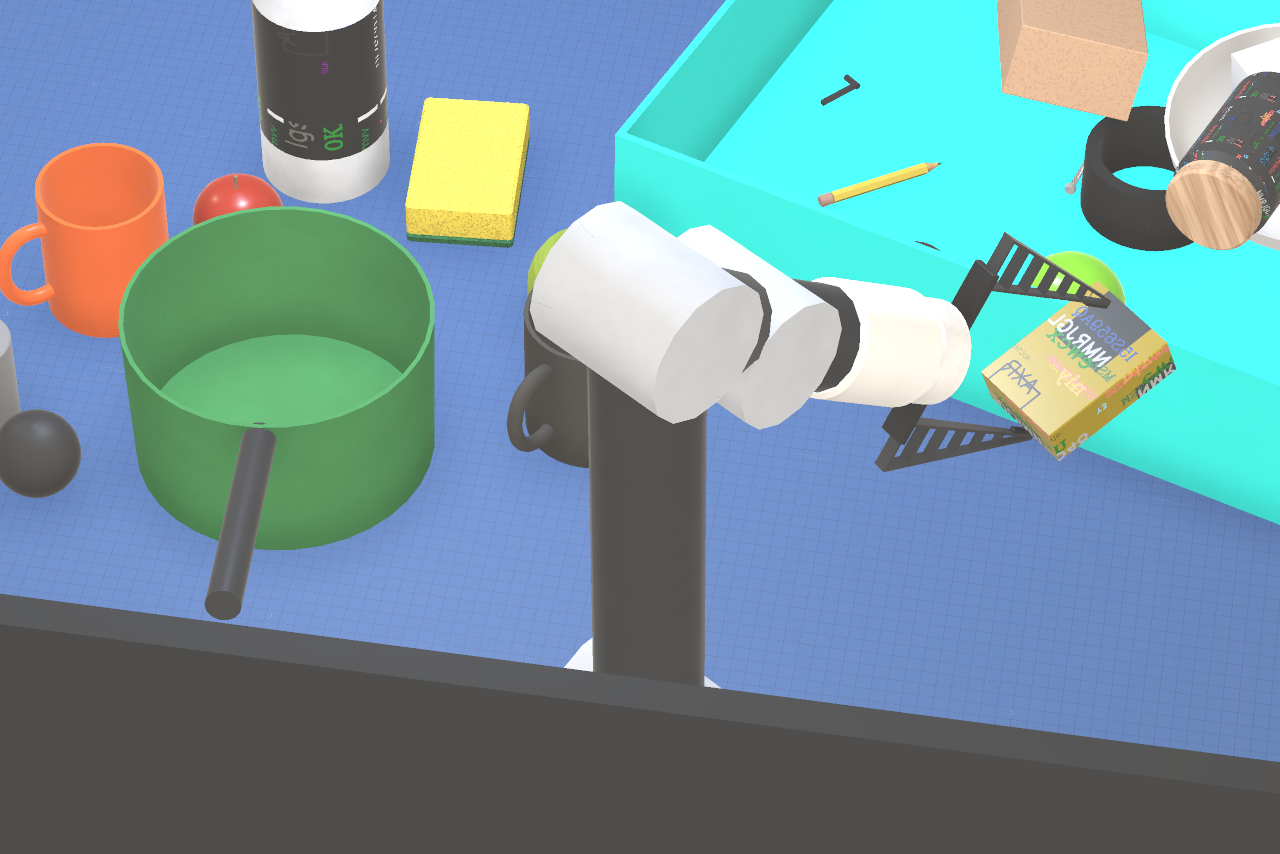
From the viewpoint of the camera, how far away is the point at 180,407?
2.753 metres

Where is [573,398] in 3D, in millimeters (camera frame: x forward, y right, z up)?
(2834, -42, 18)

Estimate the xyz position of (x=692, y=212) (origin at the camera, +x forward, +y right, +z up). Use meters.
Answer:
(2.934, 0.035, 0.142)

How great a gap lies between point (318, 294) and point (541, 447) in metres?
0.183

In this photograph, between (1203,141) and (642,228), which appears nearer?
(642,228)

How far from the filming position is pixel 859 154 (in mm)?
3085

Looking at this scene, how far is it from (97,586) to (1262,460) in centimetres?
74.1

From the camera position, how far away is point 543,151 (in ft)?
10.134

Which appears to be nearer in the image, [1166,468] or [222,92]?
[1166,468]

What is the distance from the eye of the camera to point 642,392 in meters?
2.233

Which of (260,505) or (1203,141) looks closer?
(260,505)

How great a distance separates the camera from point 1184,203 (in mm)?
2877

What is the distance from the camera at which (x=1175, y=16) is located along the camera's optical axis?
315.4 centimetres

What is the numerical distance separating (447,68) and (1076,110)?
445 mm

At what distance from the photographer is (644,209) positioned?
295.6 cm

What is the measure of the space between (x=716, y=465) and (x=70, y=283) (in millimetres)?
444

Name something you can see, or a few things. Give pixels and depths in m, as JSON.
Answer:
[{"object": "pencil", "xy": [876, 183], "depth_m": 3.054}, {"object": "mug", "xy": [91, 233], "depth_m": 2.889}]

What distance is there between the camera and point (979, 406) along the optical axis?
291.8 centimetres
